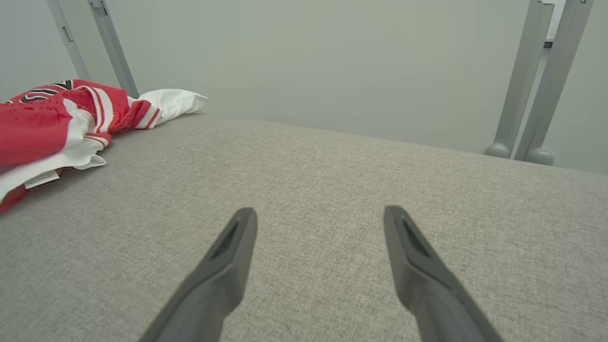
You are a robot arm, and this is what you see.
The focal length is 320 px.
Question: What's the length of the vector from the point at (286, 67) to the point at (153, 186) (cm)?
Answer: About 49.4 centimetres apart.

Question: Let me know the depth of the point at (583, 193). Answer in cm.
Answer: The camera is 23.4 centimetres from the point at (583, 193).

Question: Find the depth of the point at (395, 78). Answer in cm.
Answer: About 60.5 centimetres.

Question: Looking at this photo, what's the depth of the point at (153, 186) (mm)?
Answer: About 275 millimetres.

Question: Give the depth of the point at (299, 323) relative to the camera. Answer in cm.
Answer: Approximately 15.3 centimetres.

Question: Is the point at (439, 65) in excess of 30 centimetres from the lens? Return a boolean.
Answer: True

